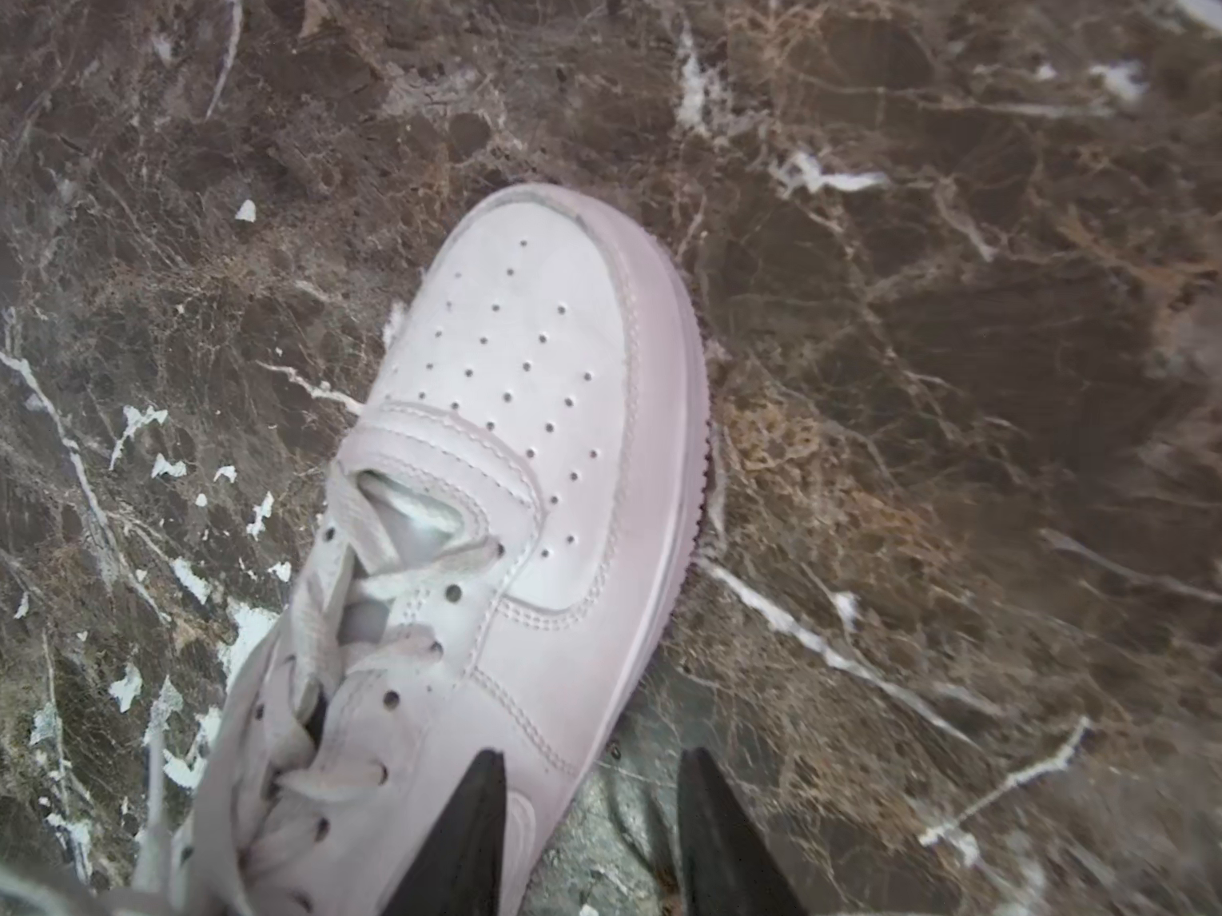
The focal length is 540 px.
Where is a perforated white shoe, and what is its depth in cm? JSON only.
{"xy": [473, 623], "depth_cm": 12.6}
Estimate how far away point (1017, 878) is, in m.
0.150
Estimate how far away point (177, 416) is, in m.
0.238
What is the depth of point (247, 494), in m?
0.227
